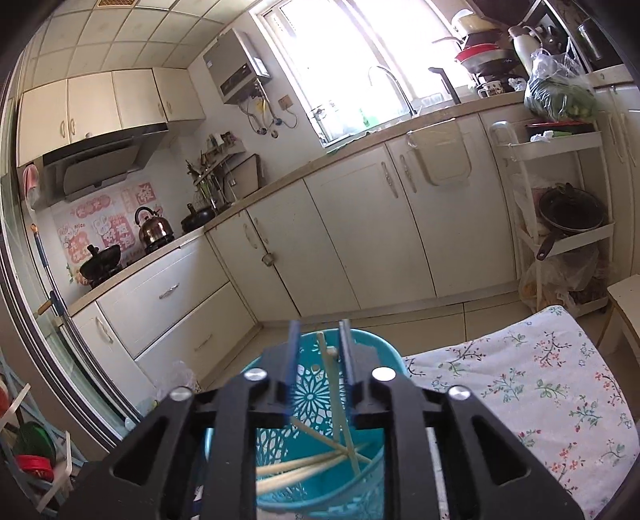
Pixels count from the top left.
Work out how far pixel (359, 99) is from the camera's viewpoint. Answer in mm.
Around 1203 mm.

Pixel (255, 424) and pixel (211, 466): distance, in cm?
Around 2.5 cm, point to point.

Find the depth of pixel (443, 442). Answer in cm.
Maybe 5.6 cm.

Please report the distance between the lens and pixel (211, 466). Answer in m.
About 0.039 m from the camera.

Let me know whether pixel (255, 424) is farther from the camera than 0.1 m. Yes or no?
No

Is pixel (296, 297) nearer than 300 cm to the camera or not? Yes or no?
Yes

